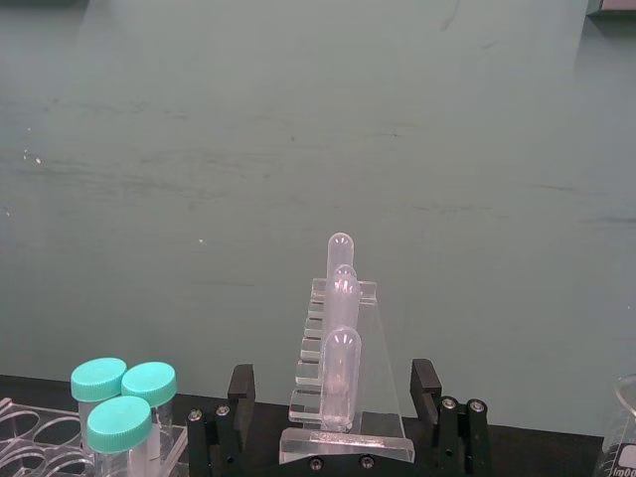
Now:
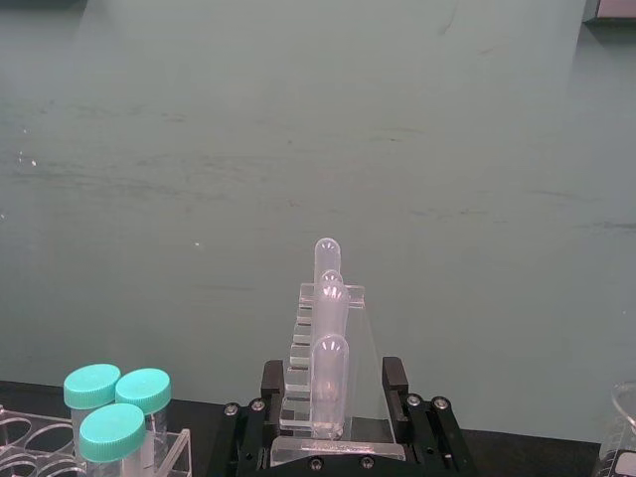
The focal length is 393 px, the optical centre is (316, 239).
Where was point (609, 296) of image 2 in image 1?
[613, 292]
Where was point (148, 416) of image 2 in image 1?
[154, 409]
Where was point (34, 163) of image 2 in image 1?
[38, 161]
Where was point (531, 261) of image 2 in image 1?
[534, 257]
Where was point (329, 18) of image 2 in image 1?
[331, 14]
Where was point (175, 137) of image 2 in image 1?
[178, 134]
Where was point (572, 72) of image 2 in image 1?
[576, 66]
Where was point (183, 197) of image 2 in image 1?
[186, 194]
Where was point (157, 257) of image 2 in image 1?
[161, 254]
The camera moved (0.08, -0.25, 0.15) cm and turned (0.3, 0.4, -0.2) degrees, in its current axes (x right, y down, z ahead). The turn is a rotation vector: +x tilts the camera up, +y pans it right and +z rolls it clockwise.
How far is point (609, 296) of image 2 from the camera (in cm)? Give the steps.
Same point in image 1: (613, 292)
Lens distortion: small
With the camera's turn undone = (613, 292) rotated by (-0.3, -0.4, 0.2) degrees = (609, 295)
Parallax in y = 295 - 296 = -1 px, too small to triangulate
Depth ≈ 69.9 cm
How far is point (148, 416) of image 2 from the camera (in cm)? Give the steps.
Same point in image 1: (154, 409)
Lens distortion: small
With the camera's turn undone = (154, 409) rotated by (-0.3, -0.4, 0.2) degrees = (150, 411)
Parallax in y = 411 - 416 = -5 px, too small to triangulate
Depth ≈ 24.8 cm
